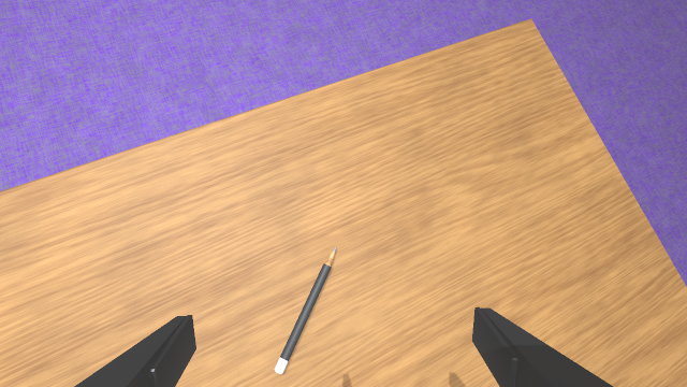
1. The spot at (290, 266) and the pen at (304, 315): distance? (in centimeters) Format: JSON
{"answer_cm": 4.7}
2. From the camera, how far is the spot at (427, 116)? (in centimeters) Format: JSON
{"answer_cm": 39.7}
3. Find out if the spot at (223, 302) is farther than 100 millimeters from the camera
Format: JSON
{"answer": true}
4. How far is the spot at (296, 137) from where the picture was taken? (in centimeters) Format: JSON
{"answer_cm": 36.1}
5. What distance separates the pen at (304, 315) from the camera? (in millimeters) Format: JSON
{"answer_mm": 316}
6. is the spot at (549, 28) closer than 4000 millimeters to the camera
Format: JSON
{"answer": true}
